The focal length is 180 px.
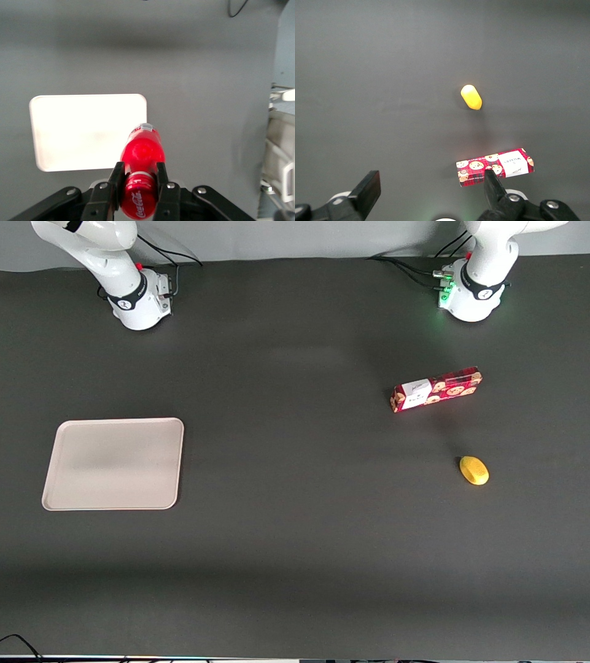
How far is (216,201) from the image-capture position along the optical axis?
0.299ft

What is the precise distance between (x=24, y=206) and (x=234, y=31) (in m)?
0.979

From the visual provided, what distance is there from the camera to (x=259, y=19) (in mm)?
627

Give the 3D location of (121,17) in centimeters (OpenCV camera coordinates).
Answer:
(-9.0, -30.4, 57.3)

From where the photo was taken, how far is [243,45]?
636mm

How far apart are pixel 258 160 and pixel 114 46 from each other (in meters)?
0.713

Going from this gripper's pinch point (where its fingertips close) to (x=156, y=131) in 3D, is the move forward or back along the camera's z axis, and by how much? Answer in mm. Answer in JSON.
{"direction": "forward", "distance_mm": 107}

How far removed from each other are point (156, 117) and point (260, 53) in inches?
17.70

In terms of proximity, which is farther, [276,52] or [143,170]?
[276,52]

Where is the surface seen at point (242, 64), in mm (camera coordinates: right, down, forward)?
(341, -169, 647)

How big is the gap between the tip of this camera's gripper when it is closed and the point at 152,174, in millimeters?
19

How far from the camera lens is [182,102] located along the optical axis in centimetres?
64.3

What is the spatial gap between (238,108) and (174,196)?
2.181 feet

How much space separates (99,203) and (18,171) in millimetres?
697

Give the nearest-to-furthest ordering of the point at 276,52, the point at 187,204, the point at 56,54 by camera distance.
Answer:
the point at 187,204, the point at 56,54, the point at 276,52

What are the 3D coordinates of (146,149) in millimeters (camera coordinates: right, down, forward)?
(-3, 38, 175)

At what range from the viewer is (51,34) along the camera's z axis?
55.7 cm

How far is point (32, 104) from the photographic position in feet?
1.911

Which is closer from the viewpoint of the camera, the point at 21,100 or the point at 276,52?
the point at 21,100

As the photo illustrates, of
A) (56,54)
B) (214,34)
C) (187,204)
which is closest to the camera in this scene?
(187,204)

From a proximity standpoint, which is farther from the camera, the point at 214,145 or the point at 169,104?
the point at 214,145

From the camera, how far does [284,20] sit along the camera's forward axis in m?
0.646

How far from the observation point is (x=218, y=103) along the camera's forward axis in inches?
25.98

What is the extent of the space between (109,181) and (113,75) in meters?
0.517

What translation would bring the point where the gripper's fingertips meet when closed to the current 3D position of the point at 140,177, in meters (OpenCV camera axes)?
(0.003, -0.005, -0.026)

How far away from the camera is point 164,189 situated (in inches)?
4.10

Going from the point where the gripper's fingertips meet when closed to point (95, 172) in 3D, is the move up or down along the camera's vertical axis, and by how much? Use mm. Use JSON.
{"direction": "down", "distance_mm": 174}
